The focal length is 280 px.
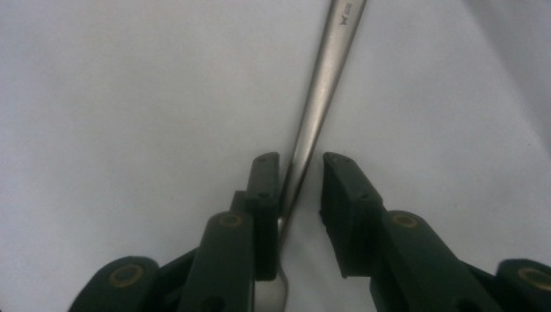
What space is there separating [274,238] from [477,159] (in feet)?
0.289

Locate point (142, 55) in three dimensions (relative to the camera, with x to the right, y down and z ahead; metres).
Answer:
(-0.052, -0.040, 0.111)

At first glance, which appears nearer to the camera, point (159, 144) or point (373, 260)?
point (373, 260)

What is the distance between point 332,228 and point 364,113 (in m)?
0.049

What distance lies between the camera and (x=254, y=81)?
0.110 meters

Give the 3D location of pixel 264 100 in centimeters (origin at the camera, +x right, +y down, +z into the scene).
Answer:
(-0.4, -2.1, 11.0)

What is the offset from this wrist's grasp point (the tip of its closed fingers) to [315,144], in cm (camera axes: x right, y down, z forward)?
(0.7, -1.1, -0.3)

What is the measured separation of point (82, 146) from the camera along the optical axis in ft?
0.372

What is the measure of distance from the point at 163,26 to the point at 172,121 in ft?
0.122

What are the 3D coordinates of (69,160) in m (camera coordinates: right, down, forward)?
(-0.084, 0.002, 0.114)

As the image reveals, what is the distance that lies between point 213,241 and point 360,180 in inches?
1.64

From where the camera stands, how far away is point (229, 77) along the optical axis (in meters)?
0.110

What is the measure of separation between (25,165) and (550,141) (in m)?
0.207

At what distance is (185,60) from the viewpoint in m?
0.110

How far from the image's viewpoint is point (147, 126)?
0.368 ft

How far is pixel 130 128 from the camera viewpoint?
0.112 m

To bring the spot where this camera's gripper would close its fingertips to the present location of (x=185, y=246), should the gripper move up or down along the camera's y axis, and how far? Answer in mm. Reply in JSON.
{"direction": "down", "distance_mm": 30}

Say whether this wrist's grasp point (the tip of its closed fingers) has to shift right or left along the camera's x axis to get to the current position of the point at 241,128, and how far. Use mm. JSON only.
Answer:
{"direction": "left", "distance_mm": 22}

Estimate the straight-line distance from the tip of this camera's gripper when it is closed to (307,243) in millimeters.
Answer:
28

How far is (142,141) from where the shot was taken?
11.2 centimetres

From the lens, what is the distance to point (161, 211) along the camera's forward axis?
11.3 cm

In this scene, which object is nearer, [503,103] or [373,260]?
[373,260]

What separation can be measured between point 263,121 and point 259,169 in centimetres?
3.2

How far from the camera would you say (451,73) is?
0.351ft

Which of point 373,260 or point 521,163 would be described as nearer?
point 373,260
